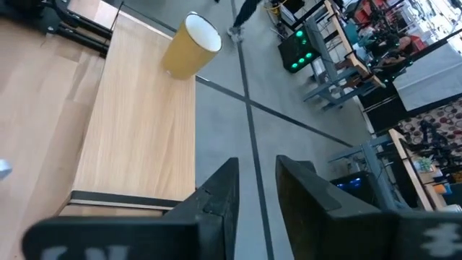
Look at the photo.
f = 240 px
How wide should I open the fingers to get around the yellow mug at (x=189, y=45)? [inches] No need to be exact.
I'd say 3 in.

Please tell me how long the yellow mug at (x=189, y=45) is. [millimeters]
About 139 mm, I think.

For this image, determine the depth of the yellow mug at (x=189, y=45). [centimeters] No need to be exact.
Close to 46 cm.

